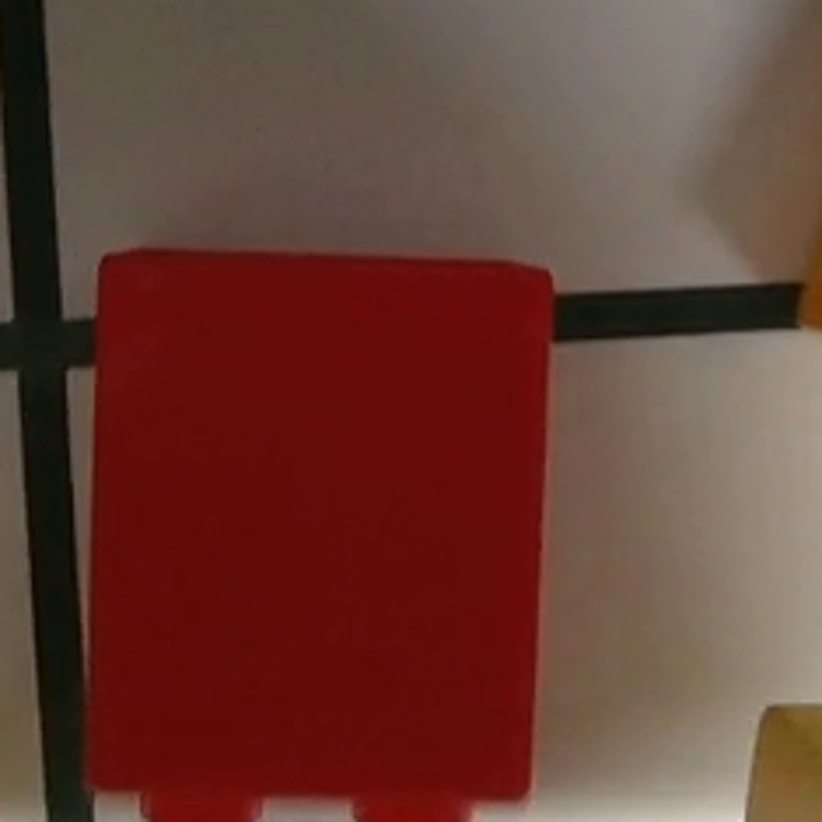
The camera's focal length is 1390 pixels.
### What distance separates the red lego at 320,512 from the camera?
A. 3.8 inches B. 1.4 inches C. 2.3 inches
A

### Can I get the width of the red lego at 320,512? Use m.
0.031 meters

